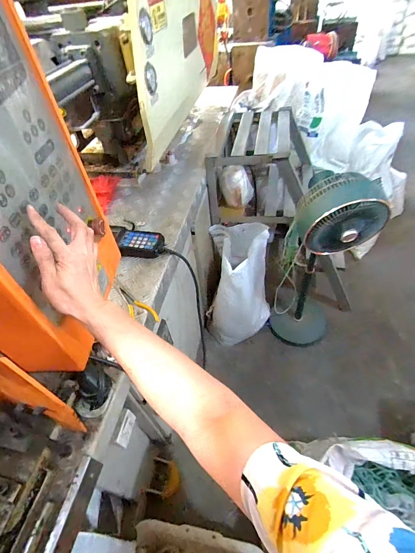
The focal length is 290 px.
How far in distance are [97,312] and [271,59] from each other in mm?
1741

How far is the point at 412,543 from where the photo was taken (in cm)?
19.4

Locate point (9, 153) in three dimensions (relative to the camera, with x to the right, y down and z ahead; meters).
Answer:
(-0.244, -0.152, 0.360)

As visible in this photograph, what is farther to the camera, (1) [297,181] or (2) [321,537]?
(1) [297,181]

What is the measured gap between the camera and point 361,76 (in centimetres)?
130.5

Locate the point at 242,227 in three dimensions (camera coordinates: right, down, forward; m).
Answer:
(0.170, -0.236, 1.400)

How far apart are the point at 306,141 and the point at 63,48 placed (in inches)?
46.01

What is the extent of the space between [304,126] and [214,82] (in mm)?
993

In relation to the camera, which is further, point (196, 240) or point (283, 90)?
point (283, 90)

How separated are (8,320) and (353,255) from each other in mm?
1944

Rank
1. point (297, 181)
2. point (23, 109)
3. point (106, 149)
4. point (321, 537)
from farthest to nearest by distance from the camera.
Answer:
point (297, 181), point (106, 149), point (23, 109), point (321, 537)

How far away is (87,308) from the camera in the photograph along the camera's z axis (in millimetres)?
364

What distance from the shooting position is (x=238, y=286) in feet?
4.03

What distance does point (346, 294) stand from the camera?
153.4 centimetres

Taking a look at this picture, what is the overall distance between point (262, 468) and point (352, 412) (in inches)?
47.99

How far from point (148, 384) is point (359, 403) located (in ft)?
3.98

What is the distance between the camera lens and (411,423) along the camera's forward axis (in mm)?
1123

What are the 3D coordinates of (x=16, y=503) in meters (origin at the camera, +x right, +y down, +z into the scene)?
(-0.324, 0.385, 0.494)

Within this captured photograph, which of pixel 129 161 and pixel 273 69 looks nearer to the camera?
pixel 129 161

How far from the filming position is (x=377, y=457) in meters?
0.81

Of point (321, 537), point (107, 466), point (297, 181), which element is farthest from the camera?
point (297, 181)

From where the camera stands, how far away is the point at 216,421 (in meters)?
0.34

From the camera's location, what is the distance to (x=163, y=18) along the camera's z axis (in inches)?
34.48
